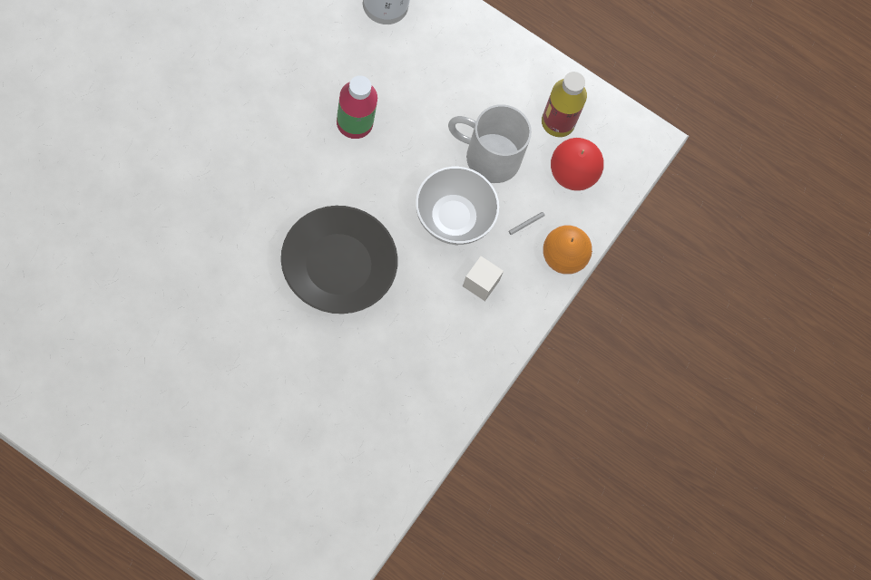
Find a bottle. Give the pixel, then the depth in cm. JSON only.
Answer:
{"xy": [357, 108], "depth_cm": 231.6}

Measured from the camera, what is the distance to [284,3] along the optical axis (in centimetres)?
246.0

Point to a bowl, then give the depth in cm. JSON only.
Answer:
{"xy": [457, 205], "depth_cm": 237.1}

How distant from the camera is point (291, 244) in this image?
2.306 m

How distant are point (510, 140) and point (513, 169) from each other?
0.064 meters

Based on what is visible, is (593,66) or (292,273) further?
(593,66)

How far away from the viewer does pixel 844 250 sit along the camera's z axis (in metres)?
3.483

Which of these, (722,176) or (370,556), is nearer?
(370,556)

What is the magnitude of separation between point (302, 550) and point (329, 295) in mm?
352

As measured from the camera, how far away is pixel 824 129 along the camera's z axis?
3.581m

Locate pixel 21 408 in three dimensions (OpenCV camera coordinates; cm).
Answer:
(-54.1, 15.5, 220.0)

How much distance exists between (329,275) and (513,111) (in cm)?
34.3

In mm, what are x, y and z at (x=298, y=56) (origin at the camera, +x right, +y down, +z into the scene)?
(-199, -337, 2431)

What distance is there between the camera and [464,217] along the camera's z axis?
2365 mm

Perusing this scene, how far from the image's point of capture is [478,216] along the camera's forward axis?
236.6cm

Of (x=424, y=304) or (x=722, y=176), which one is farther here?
(x=722, y=176)

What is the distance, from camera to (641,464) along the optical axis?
10.717 ft

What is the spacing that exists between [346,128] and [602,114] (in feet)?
1.247

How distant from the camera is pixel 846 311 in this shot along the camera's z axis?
3434 mm
